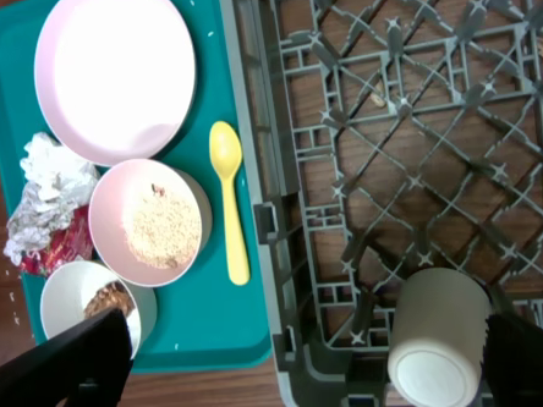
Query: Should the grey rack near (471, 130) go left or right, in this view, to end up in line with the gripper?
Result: Left
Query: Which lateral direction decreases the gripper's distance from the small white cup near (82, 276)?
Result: Left
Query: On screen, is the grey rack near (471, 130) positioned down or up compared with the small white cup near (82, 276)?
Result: Up
